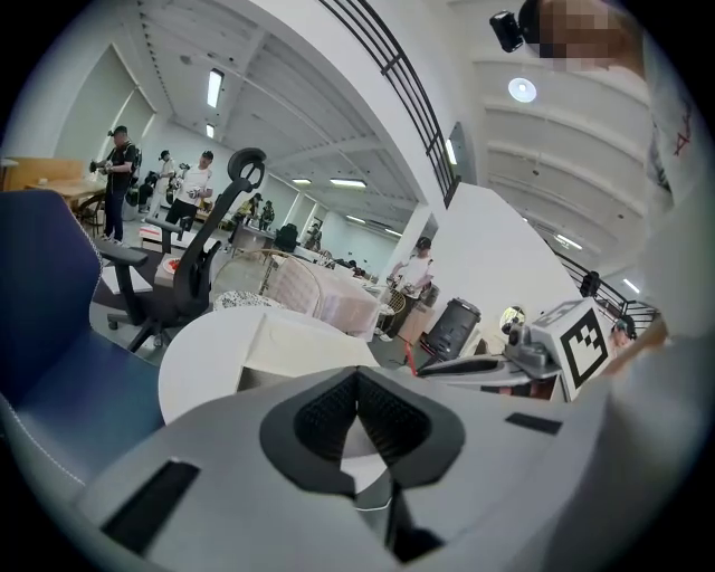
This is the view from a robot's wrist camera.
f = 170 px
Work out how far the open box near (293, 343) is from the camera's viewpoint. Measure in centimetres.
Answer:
about 28.8 centimetres
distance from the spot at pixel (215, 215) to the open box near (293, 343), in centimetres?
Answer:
about 53.5 centimetres
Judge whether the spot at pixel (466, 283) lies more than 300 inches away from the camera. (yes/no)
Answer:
no
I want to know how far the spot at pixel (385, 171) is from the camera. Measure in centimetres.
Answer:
about 287.3 centimetres
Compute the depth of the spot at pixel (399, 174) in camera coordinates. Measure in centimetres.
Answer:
about 276.9 centimetres
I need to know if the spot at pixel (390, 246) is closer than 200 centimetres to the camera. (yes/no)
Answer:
no
